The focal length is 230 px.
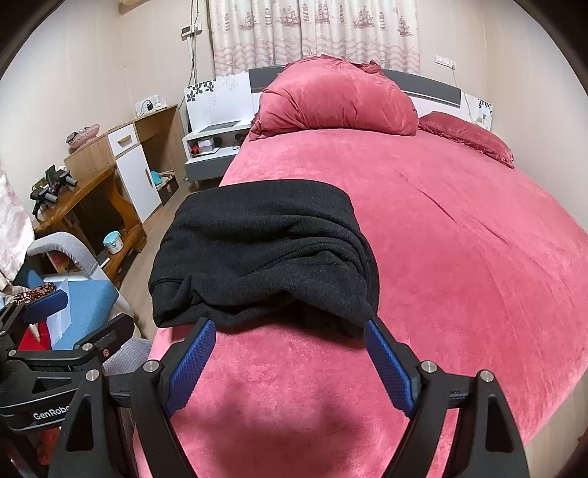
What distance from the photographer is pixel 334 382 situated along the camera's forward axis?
0.713ft

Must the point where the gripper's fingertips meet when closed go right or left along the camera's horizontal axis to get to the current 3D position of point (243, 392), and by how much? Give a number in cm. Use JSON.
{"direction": "left", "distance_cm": 5.3}

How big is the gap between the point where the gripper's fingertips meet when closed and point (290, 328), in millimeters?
153

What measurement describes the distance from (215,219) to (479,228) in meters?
0.535

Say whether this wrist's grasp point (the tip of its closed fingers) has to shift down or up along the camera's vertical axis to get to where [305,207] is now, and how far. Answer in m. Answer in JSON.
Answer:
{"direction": "up", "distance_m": 0.100}

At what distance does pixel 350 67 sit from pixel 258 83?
0.723m

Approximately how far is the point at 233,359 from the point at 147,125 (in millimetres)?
1926

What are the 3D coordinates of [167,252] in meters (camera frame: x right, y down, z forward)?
(-0.171, -0.006, 0.283)

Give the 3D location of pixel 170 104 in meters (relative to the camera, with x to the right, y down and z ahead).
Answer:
(-1.064, -1.347, 1.465)

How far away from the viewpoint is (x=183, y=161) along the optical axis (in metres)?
1.845

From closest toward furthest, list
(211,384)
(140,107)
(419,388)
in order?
(419,388) < (211,384) < (140,107)

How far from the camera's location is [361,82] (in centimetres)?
86.6

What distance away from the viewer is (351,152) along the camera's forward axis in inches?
27.73

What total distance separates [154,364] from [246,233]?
0.754ft

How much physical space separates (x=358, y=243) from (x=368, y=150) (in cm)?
63.8

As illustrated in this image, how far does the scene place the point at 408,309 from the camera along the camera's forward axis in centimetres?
27.0

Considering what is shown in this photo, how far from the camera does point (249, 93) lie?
1.427 metres

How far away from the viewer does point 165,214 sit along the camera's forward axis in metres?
1.507

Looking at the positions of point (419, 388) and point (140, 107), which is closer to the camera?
point (419, 388)

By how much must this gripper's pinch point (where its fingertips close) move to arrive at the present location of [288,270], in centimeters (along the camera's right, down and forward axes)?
(-0.2, -2.3, 9.7)

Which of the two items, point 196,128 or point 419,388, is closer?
point 419,388

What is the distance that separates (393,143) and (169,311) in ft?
3.213

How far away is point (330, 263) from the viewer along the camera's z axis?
0.224 meters

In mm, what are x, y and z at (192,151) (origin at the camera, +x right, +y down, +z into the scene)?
(-782, -836, 1545)

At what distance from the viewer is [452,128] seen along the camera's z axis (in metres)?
0.971

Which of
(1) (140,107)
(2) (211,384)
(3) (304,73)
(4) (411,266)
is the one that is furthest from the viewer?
(1) (140,107)
